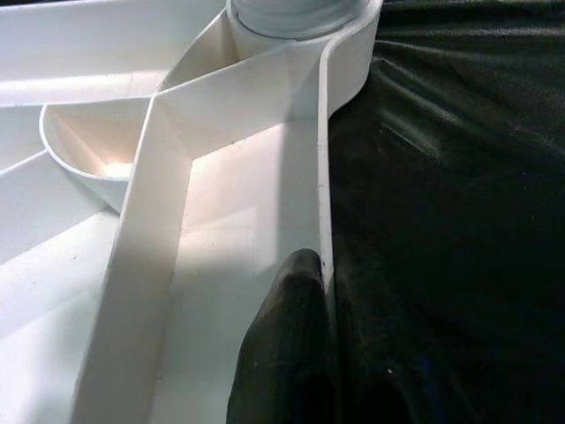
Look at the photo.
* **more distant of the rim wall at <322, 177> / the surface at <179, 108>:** the surface at <179, 108>
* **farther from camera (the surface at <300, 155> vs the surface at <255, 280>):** the surface at <300, 155>
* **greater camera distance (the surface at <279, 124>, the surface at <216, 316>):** the surface at <279, 124>
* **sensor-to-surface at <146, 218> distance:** 11.7 cm
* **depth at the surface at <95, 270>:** 13.6 cm
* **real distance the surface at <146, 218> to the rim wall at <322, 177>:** 6.0 cm
